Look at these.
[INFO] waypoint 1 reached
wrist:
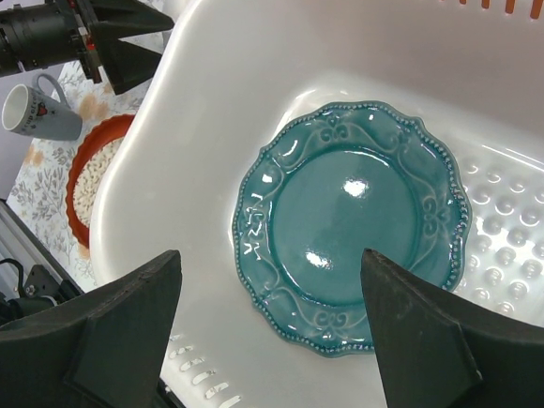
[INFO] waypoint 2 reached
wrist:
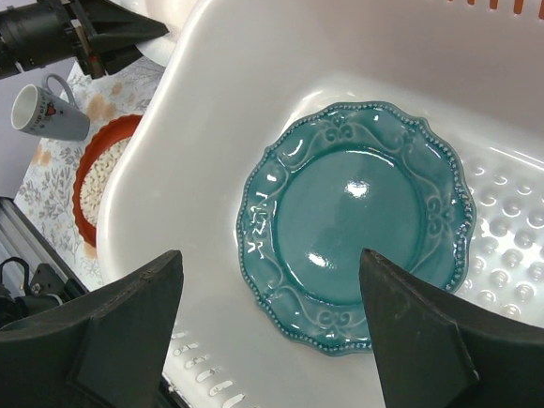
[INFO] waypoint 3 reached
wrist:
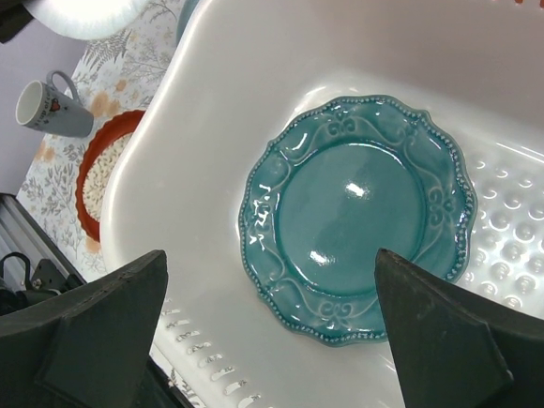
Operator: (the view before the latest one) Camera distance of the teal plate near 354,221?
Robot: 12 inches
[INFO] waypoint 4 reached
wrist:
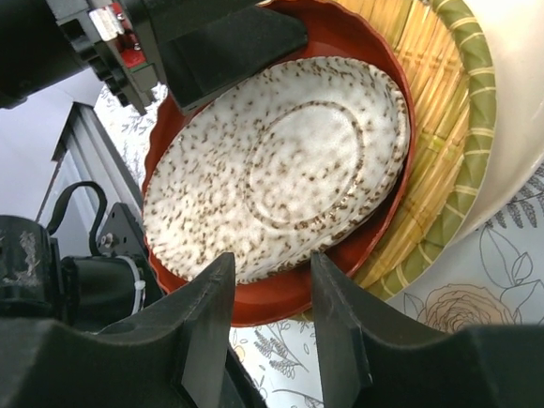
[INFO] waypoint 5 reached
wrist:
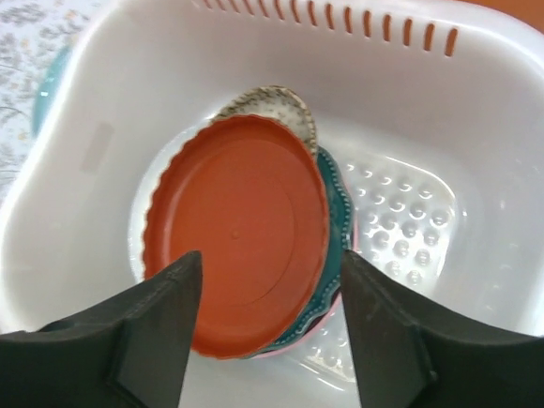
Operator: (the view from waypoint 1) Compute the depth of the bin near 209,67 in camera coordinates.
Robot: 12 inches
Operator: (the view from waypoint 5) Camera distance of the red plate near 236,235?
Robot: 11 inches
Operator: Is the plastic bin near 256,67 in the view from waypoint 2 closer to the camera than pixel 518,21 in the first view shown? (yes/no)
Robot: No
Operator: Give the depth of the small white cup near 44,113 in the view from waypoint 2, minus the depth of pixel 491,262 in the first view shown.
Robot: 9 inches
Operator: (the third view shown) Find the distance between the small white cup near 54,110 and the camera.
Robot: 21 inches
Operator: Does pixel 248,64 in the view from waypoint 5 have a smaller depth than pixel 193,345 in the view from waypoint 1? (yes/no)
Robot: No
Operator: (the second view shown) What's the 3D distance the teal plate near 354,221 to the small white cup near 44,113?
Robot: 18 inches
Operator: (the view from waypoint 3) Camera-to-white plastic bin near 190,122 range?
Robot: 13 inches
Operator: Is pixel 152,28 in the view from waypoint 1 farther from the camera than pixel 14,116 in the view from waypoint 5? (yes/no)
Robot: No
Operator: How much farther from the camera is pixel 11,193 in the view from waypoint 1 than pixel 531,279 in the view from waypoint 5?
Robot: 19 inches
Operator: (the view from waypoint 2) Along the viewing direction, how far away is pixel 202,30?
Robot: 11 inches
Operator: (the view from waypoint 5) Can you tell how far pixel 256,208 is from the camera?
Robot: 11 inches
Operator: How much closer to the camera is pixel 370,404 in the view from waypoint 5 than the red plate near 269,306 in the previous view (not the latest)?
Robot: 3 inches
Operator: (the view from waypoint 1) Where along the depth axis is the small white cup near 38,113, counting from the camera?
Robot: 20 inches
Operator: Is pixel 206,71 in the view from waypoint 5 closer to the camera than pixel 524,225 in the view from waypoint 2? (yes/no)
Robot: No
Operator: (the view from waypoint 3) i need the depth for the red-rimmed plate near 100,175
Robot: 19 inches
